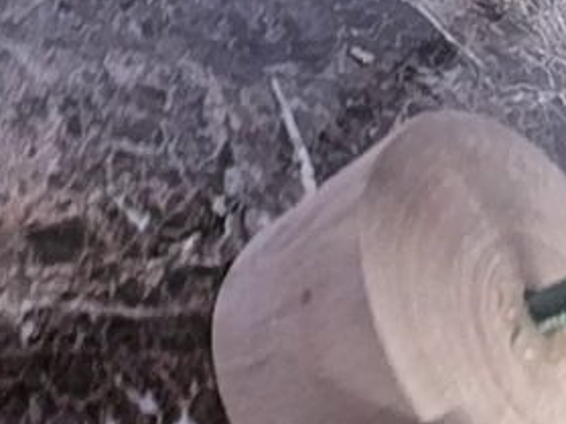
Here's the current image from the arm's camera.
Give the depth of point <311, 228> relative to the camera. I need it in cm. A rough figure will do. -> 12 centimetres.
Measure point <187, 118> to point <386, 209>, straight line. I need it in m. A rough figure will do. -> 0.07 metres.
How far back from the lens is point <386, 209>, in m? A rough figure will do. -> 0.11 metres.
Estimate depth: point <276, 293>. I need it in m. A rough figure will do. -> 0.12 metres.
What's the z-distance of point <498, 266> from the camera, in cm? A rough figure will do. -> 12 centimetres.
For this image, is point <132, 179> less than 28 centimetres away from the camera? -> Yes.
